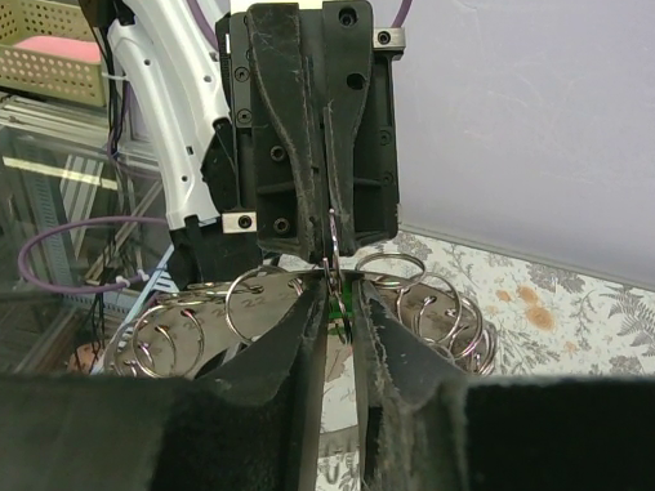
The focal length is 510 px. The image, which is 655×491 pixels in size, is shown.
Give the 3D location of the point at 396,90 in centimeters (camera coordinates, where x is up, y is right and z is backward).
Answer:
(21.4, 9.5, -68.7)

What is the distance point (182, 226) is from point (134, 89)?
0.435 feet

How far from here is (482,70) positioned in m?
0.65

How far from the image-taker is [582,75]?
0.63 meters

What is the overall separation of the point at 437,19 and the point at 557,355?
1.464 feet

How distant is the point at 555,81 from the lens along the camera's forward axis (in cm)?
63.8

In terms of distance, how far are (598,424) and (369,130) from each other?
18.9cm

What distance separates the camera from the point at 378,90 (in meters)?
0.22

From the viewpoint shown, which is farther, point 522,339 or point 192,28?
point 522,339

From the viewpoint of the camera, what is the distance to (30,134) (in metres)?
0.79

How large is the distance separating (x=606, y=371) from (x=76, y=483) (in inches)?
27.78

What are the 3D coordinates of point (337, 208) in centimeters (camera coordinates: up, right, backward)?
(1.1, 0.3, -14.8)

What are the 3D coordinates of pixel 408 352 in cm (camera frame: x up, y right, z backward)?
(-1.9, 1.4, -9.1)

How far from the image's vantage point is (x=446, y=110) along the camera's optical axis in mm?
691

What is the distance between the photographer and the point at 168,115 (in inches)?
18.01

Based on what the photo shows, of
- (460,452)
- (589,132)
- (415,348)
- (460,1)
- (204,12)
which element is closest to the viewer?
(460,452)

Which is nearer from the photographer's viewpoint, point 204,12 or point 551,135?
point 204,12

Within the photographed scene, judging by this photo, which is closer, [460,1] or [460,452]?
[460,452]

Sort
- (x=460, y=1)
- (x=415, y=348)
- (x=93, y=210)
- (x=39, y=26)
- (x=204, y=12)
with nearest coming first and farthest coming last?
(x=415, y=348) < (x=204, y=12) < (x=460, y=1) < (x=93, y=210) < (x=39, y=26)

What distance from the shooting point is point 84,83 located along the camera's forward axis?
2.715 feet

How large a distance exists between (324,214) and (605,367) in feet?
2.01

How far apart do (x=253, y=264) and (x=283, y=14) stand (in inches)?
12.98

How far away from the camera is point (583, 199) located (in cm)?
74.2
